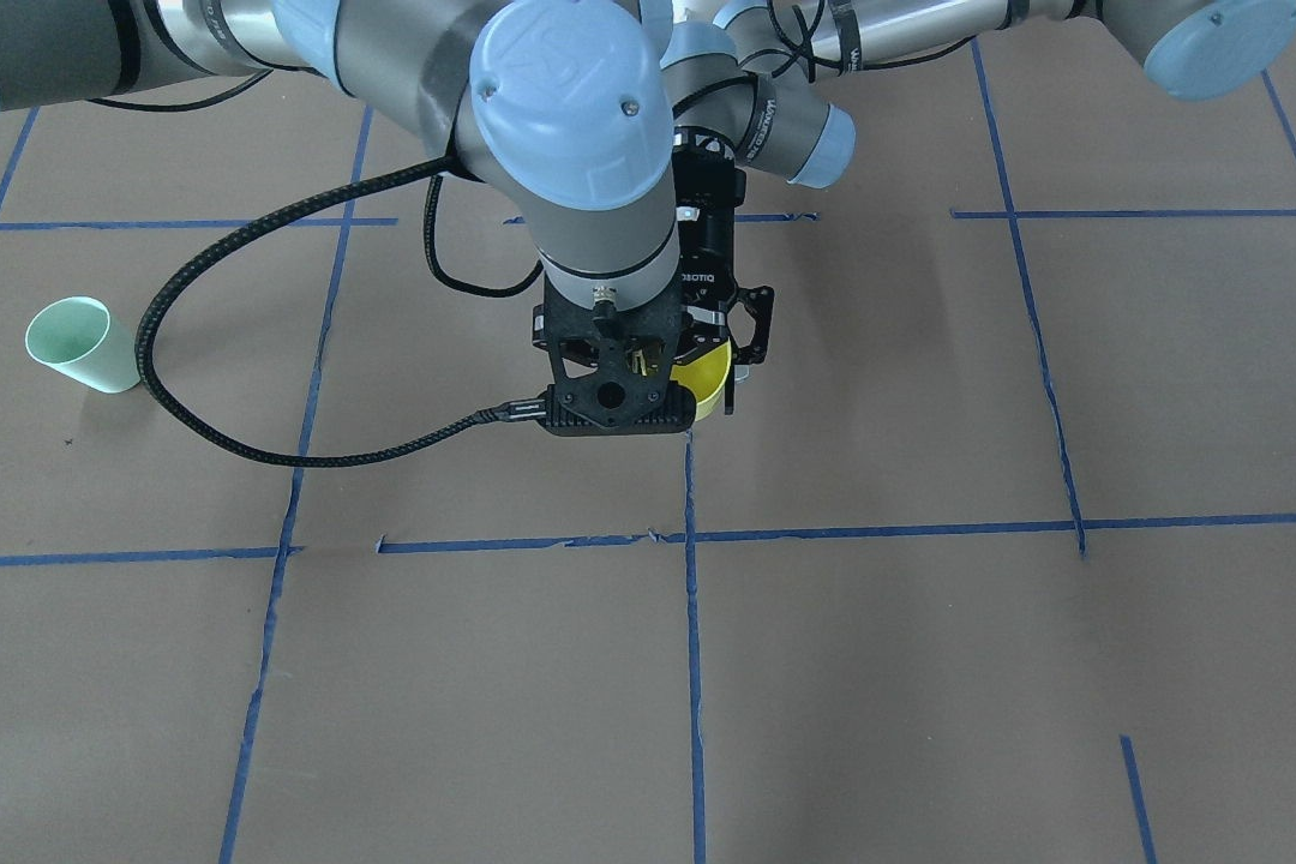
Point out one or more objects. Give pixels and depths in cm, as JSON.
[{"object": "green plastic cup", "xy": [87, 343], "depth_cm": 82.2}, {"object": "black braided cable", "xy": [517, 409], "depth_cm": 44.6}]
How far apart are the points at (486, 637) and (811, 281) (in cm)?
52.6
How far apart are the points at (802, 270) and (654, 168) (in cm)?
63.4
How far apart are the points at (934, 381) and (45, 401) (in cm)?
93.9
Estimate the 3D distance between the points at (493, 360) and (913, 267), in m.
0.493
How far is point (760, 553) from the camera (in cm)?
82.8
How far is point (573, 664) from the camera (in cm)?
78.1
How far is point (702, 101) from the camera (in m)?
0.679
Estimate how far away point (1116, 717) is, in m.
0.780
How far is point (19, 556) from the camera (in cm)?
80.0
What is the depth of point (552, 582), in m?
0.811
